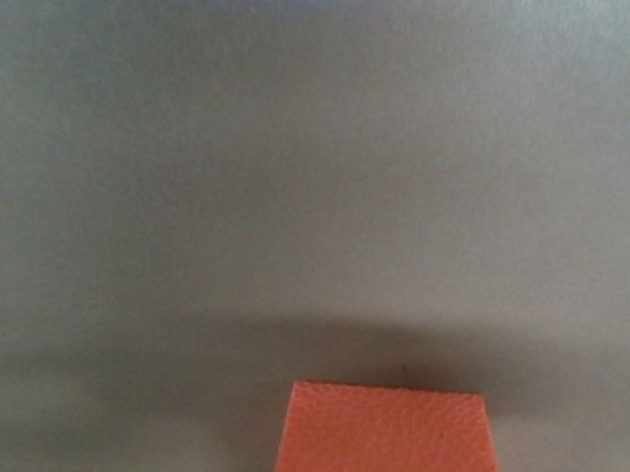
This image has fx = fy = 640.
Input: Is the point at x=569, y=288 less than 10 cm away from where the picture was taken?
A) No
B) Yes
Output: A)
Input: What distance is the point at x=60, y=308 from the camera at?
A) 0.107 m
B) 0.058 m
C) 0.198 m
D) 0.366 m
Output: C)
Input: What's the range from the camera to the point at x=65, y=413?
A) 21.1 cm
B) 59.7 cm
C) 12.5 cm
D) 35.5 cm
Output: A)
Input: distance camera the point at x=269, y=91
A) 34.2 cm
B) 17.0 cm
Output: B)
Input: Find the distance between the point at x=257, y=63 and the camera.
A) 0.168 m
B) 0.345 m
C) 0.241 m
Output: A)
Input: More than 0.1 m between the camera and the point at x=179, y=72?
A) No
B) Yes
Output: B)
